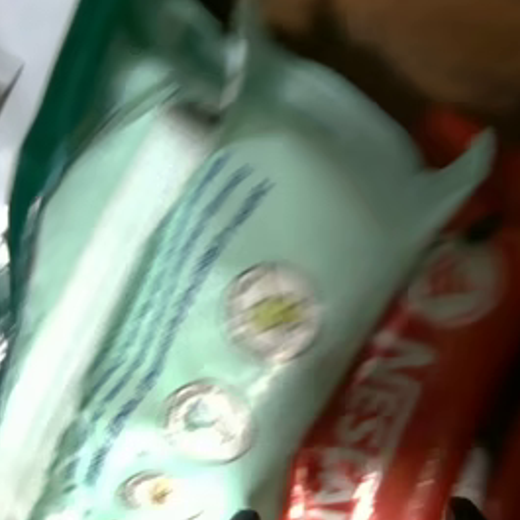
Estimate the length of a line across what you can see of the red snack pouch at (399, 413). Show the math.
Real size ≈ 2.1 cm
Opposite edges: (339, 389), (472, 444)
Size in pixels = √((472 - 339)² + (444 - 389)²) = 144 px
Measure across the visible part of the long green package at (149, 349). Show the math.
Real size ≈ 4.5 cm
Opposite edges: (32, 278), (297, 438)
Size in pixels = √((297 - 32)² + (438 - 278)²) = 310 px
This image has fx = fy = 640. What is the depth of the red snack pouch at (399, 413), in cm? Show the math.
Distance from the camera = focal length · real size / size in pixels = 640 · 2.1 / 144 = 9.3 cm
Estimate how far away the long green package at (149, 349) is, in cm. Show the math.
Distance from the camera = focal length · real size / size in pixels = 640 · 4.5 / 310 = 9.3 cm
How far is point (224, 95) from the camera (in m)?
0.091
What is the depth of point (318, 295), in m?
0.085
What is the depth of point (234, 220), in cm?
8.4
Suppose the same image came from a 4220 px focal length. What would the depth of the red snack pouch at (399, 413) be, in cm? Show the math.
Distance from the camera = focal length · real size / size in pixels = 4220 · 2.1 / 144 = 61.5 cm
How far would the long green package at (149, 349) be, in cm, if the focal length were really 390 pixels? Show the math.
Distance from the camera = focal length · real size / size in pixels = 390 · 4.5 / 310 = 5.7 cm
